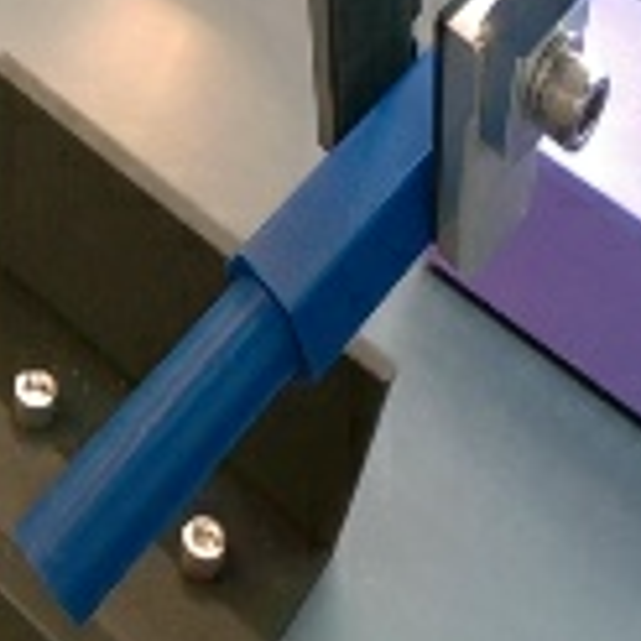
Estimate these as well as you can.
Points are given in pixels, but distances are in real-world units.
I'm wondering how far the point at [221, 388] is from the point at [205, 143]. Answer: 7.8 inches.
Say the depth of the point at [627, 252]. Answer: 10.7 inches.
Is the point at [268, 85] in excess of 30 inches from the lens? Answer: No.
depth from camera for the point at [581, 367] Answer: 11.5 inches.
The point at [205, 143] vs the point at [362, 502]: how much deeper into the scene is the first? Answer: 3.7 inches.
Please tell me whether the point at [487, 445] or the point at [221, 388] is farther from the camera. Answer: The point at [487, 445].
